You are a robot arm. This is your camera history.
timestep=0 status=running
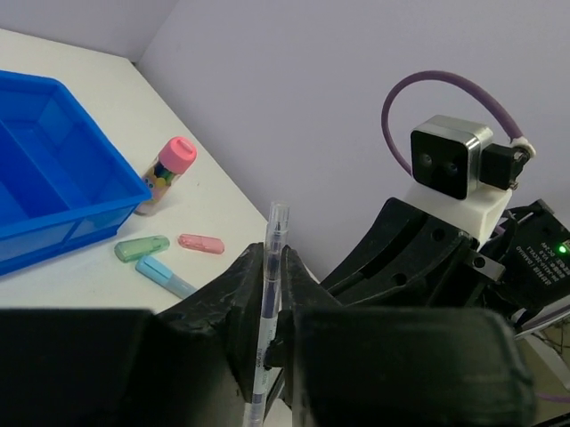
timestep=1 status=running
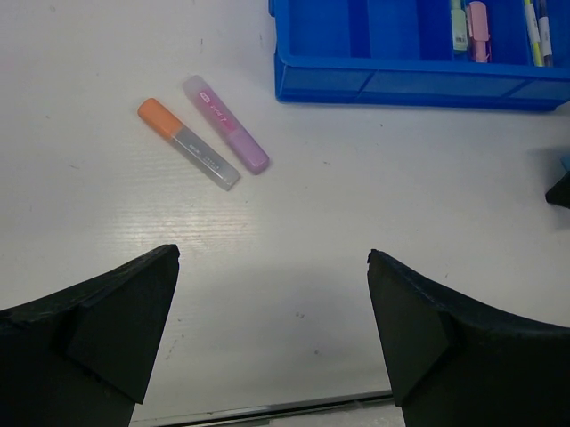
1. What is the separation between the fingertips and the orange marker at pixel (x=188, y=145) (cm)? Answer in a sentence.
The straight-line distance between the gripper tips and the orange marker at pixel (x=188, y=145) is 22.9 cm.
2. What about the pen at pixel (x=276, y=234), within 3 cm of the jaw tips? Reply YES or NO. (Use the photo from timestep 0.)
YES
